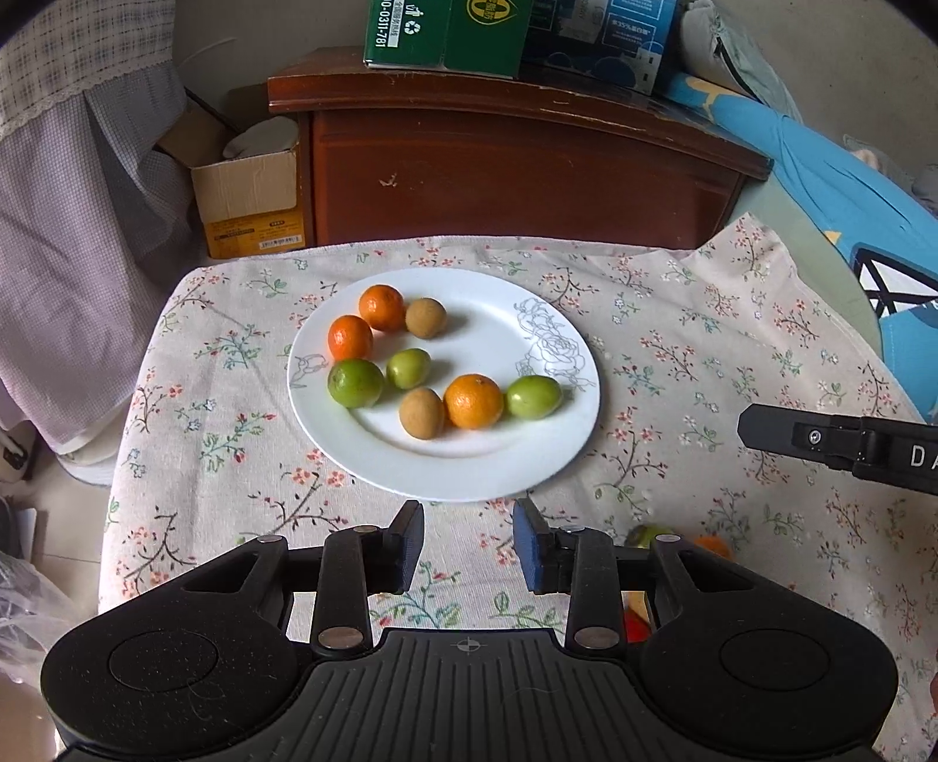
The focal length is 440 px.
If a curtain were drawn across the photo starting from the left edge, would the cream floral cloth seen at (692, 337) be hidden before the centre is? No
Would placing the round white ceramic plate seen at (503, 332) require less free space than placing the larger glossy green round fruit seen at (356, 382)? No
If you could just squeeze the round white ceramic plate seen at (503, 332) through an opening, would the orange seen at (473, 398) make it through that same opening? Yes
